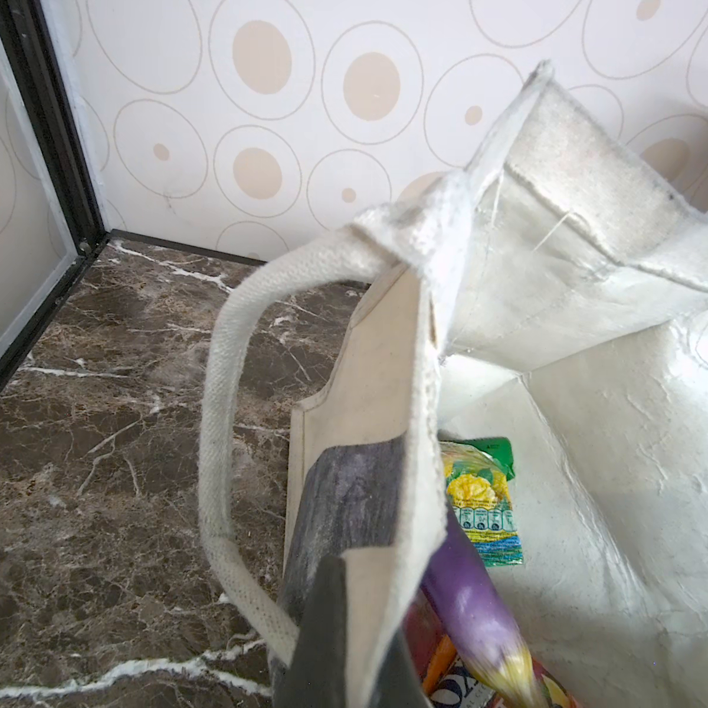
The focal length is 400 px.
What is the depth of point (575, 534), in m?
0.283
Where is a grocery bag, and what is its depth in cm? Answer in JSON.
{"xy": [586, 320], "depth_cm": 20.6}
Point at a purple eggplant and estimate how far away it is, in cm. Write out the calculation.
Position in the image: (479, 625)
Endpoints: (449, 636), (505, 605)
Span in the image = √((505 − 449)² + (636 − 605)²) = 64 px
Physical span ≈ 3.1 cm
Depth = focal length × physical span / span in the image = 400 × 3.1 / 64 = 19.4 cm
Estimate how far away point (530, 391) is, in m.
0.309
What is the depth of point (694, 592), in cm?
22.9
